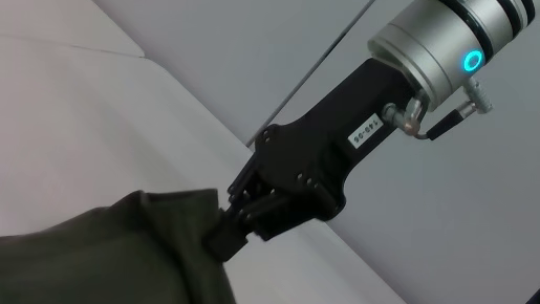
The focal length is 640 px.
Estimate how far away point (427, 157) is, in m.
0.81
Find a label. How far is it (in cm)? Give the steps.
Location: (354, 136)
Opposite edges: (351, 144), (379, 118)
Size in the image = √((379 − 351)² + (144 − 118)²) = 38 px
Actual size ≈ 2.3 cm
Depth = focal length × actual size ÷ size in the image = 640 × 2.3 ÷ 38 = 38.7 cm
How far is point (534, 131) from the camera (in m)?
0.78
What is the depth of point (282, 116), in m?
0.85
